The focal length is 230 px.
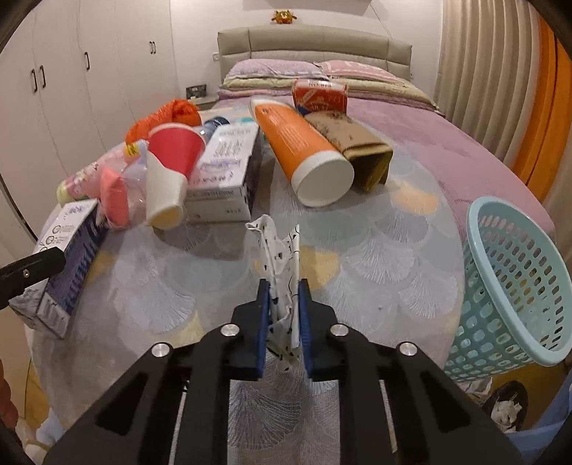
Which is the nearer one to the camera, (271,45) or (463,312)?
(463,312)

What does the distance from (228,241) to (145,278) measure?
0.076m

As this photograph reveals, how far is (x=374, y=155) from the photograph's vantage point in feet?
0.622

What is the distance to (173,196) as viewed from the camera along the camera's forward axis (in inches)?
4.73

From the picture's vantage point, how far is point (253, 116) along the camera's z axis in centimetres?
20.9

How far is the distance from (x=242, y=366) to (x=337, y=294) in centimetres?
9.2

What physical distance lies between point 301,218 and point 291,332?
0.355ft

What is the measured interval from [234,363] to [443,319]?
14.0 cm

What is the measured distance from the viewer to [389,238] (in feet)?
0.559

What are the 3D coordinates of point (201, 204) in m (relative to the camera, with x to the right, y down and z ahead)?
(-0.068, -0.023, 0.174)

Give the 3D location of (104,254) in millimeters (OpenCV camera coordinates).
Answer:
(-177, 21, 168)

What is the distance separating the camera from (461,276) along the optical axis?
0.142 meters

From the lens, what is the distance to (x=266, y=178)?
0.757 feet

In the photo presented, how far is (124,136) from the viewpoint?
113.2cm

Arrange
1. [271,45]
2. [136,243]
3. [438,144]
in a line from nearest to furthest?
[136,243], [438,144], [271,45]

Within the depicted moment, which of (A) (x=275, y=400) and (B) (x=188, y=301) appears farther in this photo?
(B) (x=188, y=301)

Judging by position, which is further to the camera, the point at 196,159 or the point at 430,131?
the point at 430,131

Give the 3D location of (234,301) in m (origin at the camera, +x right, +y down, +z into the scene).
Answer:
(-0.033, 0.045, 0.141)

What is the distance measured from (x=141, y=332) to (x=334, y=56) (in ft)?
7.543

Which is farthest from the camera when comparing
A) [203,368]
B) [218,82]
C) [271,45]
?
[218,82]

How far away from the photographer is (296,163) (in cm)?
16.8

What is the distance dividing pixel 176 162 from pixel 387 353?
0.503ft

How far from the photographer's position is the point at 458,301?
5.04 inches
